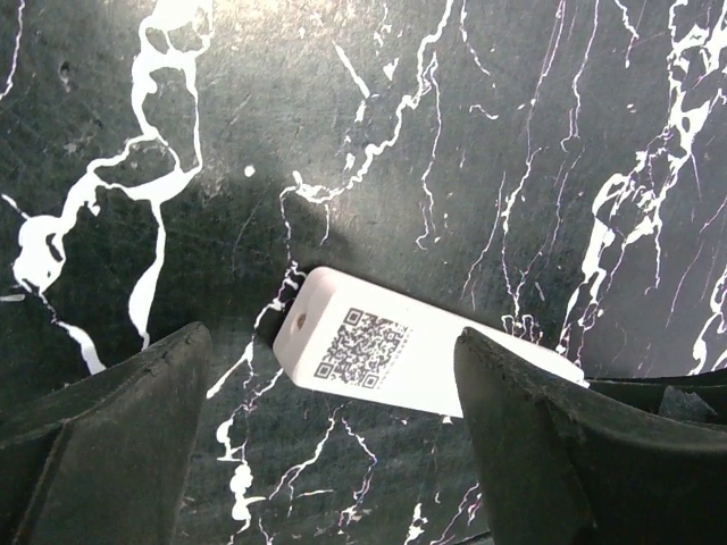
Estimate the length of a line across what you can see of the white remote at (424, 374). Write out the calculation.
Physical size: about 3.7 cm
Endpoints: (412, 408), (448, 312)
Size in the image = sqrt((448 - 412)^2 + (408 - 312)^2) = 103 px
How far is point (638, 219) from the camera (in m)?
0.232
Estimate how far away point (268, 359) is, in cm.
16.9
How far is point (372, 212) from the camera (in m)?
0.163
